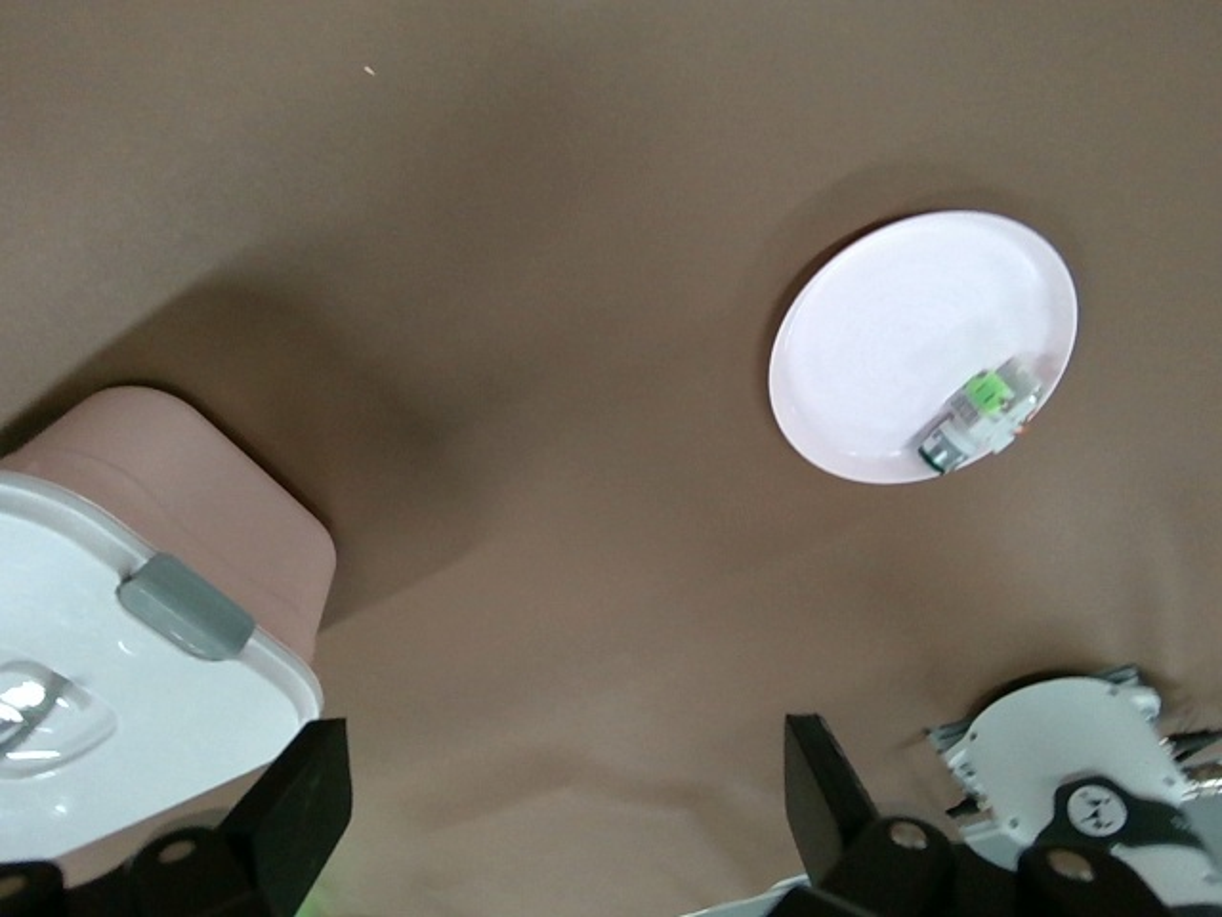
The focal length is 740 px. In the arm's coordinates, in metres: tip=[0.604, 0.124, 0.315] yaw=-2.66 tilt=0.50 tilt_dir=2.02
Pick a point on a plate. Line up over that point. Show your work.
Plate: at (936, 297)
Where the gripper would land: (599, 244)
Offset right in the picture ≈ 0.201 m
Offset up in the picture ≈ -0.032 m
Picture right, in the arm's axes = (cos(yaw), sin(yaw)) = (cos(-2.66), sin(-2.66)) = (-0.886, -0.463)
Picture up, in the arm's axes = (-sin(yaw), cos(yaw)) = (0.463, -0.886)
Move = offset right * picture right + offset up * picture up = 0.201 * (-0.886, -0.463) + (-0.032) * (0.463, -0.886) = (-0.193, -0.065) m
New position = tip + move = (0.604, 0.124) + (-0.193, -0.065) = (0.411, 0.059) m
Length of the move = sqrt((-0.193)^2 + (-0.065)^2) = 0.204 m
Lined up to begin with (within 0.02 m)? 0.204 >= 0.02, so no
